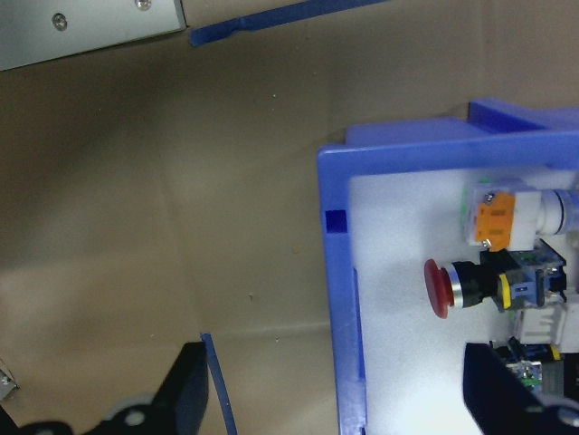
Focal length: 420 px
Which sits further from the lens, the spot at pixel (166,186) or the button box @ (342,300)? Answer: The spot at pixel (166,186) sits farther back.
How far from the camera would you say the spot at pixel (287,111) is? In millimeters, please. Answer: That's 291 millimeters.
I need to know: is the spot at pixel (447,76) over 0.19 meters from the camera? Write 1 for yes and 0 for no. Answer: 1
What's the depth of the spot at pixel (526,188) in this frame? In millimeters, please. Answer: 238 millimeters, roughly.
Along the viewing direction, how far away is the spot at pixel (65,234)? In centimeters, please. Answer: It's about 34.3 centimeters away.
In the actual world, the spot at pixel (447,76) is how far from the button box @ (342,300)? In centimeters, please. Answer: The distance is about 17.6 centimeters.
